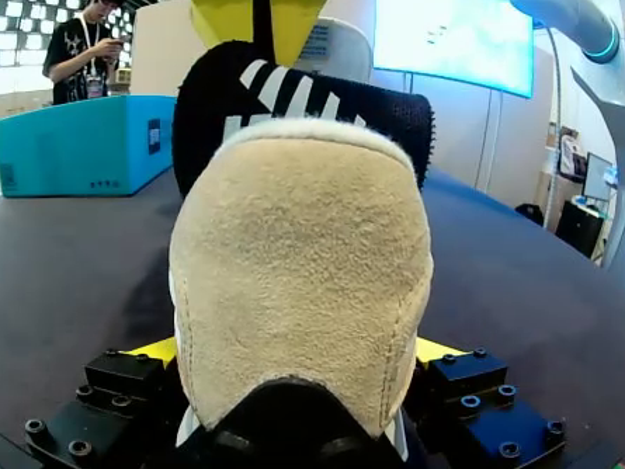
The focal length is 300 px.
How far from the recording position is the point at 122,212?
303 mm

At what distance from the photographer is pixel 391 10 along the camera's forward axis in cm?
143.8

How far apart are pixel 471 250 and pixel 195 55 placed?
2482 millimetres

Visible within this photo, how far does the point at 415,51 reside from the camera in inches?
58.93

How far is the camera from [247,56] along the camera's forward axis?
0.252 feet

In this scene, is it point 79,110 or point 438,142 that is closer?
point 79,110

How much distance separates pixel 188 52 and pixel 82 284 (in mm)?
2484

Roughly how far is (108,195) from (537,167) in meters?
3.209

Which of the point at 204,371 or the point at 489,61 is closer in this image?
the point at 204,371

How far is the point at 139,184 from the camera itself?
378 millimetres

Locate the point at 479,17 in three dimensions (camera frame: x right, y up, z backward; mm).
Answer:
(1048, 1302, -1233)

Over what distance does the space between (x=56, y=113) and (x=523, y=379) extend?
1.859 ft

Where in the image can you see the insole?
(301, 113)

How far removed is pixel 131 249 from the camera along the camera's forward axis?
9.12 inches

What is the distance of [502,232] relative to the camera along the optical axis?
0.356 m

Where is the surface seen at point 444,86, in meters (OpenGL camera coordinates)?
(1.048, 1.141, -1.951)

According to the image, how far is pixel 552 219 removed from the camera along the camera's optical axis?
2090 mm
